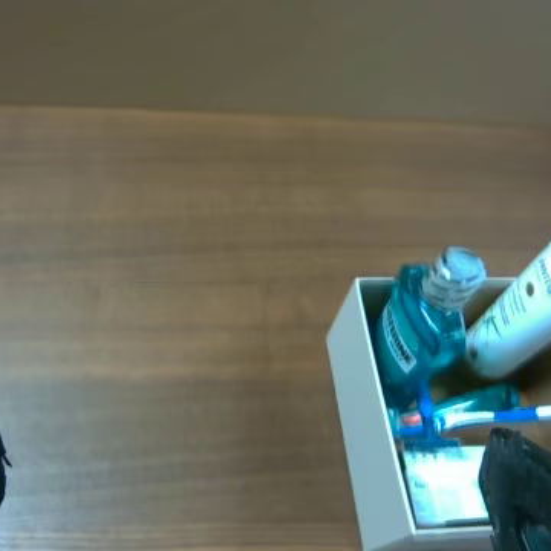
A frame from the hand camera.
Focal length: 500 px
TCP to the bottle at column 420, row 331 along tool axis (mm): 223
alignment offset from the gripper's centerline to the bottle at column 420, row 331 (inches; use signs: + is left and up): -5, -4
